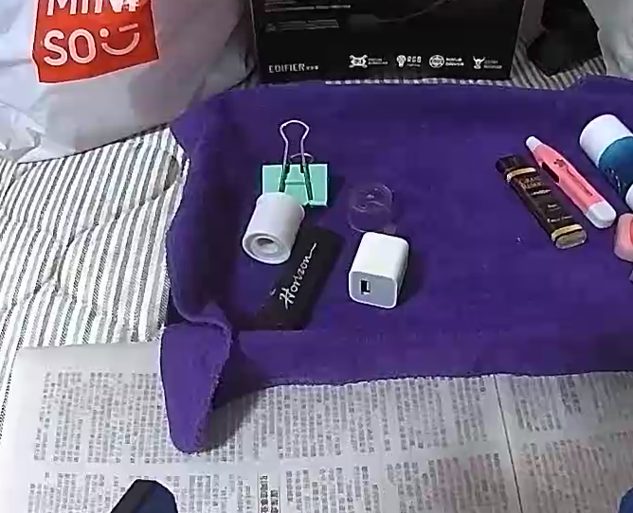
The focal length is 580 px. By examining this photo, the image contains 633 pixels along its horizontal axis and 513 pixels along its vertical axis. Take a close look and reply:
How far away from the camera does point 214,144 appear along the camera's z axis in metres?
0.373

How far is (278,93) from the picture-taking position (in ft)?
1.317

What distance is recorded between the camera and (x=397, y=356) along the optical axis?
0.271 m

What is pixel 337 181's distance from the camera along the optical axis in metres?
0.383

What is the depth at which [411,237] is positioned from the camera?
34.7cm

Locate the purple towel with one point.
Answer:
[465, 323]

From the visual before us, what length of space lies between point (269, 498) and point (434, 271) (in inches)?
6.17

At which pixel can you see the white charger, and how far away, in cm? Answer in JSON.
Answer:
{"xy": [377, 269], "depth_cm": 30.0}

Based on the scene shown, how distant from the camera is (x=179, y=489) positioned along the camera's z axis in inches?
10.28

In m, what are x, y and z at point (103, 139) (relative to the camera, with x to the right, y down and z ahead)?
(-0.168, -0.094, 0.430)

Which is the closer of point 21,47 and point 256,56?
point 21,47

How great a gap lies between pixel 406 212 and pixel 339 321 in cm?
9.0

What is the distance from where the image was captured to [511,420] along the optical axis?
271 millimetres

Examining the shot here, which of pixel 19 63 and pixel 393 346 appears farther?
pixel 19 63

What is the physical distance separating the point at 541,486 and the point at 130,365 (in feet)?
0.735

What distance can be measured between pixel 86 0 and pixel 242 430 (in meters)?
0.278

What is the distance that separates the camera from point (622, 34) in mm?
381

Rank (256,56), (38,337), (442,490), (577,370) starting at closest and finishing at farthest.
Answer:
(442,490)
(577,370)
(38,337)
(256,56)

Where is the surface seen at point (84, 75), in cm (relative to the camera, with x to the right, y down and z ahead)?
(-16.0, -12.6, 36.4)
